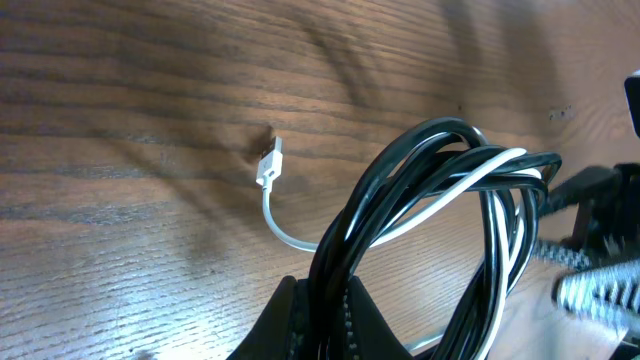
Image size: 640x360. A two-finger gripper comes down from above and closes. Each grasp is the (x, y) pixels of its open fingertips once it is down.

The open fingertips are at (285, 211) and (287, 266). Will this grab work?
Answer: No

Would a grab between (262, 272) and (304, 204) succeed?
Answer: Yes

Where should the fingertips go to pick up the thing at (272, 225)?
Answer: [[269, 252], [297, 220]]

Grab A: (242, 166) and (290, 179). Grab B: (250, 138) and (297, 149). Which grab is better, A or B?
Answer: A

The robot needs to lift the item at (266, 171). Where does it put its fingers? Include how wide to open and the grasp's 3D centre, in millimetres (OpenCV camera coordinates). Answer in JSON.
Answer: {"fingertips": [[241, 163], [291, 180]], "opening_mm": 32, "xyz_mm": [-30, -4, 179]}

